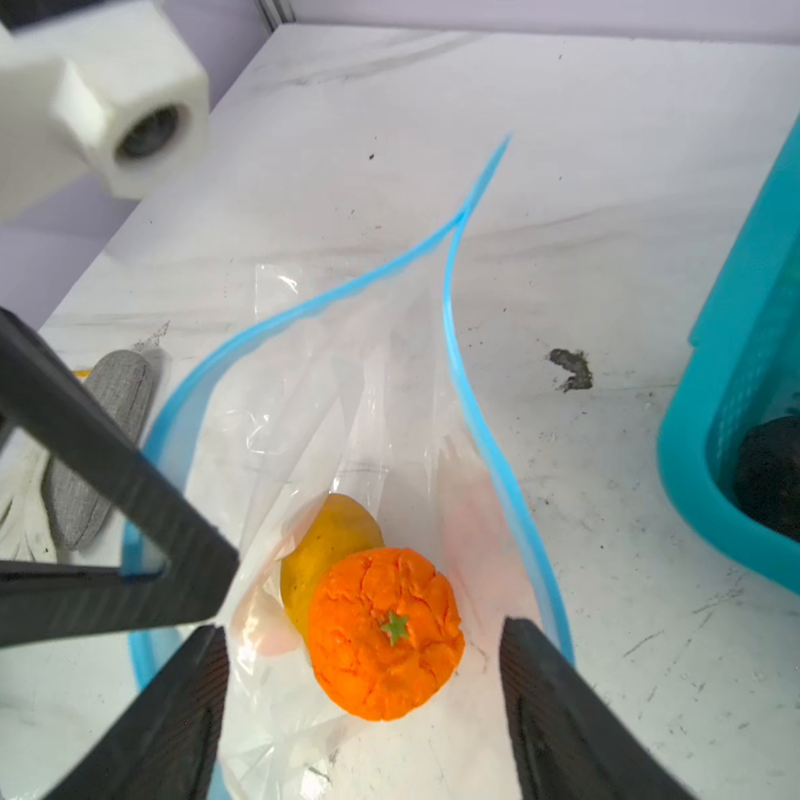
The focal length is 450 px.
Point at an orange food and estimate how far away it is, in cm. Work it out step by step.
Location: (386, 637)
Edge pixels: (310, 652), (459, 615)
Span in pixels = √((459 − 310)² + (652 − 615)²) = 154 px
Physical span ≈ 5.9 cm
Depth = focal length × physical span ÷ span in pixels = 450 × 5.9 ÷ 154 = 17.2 cm
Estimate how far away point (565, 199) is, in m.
0.331
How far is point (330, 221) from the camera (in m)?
0.412
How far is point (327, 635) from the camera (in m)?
0.170
